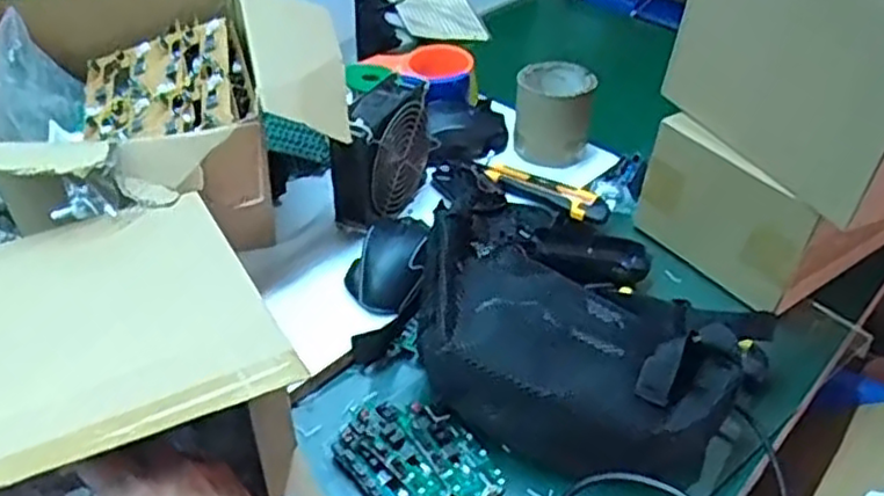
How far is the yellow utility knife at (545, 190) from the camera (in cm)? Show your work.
Edge pixels: (485, 174), (610, 212)
Real size across the line of sight ~ 13.5 cm
Size in pixels = sqrt((610 - 485)**2 + (212 - 174)**2) = 131 px
Focal length ~ 770 px
Depth = focal length * real size / size in pixels = 770 * 13.5 / 131 = 79.4 cm
